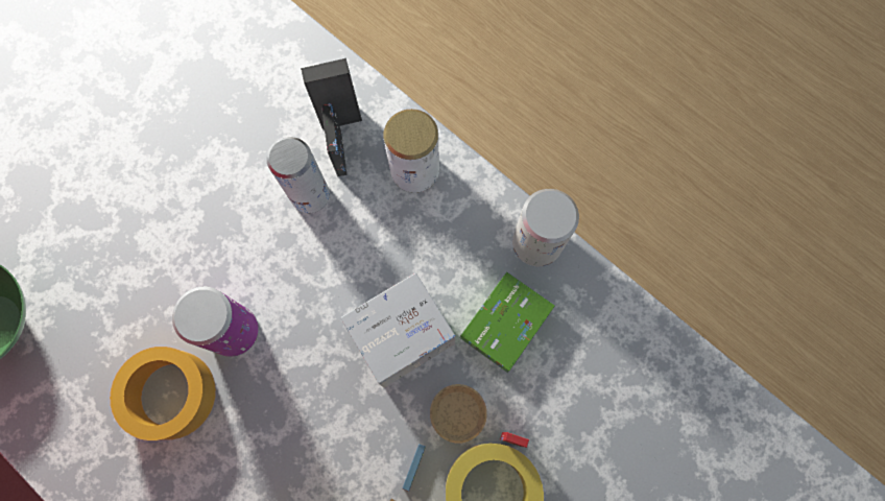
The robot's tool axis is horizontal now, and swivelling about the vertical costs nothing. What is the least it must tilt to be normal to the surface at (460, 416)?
~90°.
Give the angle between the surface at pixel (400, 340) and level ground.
~0°.
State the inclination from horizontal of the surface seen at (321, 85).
~89°.
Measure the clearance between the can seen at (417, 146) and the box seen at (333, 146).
~0.060 metres.
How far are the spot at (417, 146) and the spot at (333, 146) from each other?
~0.115 metres.
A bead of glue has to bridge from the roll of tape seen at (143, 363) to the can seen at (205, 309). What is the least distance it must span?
~0.019 metres.
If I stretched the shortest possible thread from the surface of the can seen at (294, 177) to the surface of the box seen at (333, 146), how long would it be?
~0.018 metres.
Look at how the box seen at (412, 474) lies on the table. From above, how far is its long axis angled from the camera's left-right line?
~69°.
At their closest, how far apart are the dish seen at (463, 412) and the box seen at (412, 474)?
~0.021 metres.
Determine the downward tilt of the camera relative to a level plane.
~75°.
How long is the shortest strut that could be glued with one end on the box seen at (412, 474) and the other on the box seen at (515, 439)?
~0.091 metres.
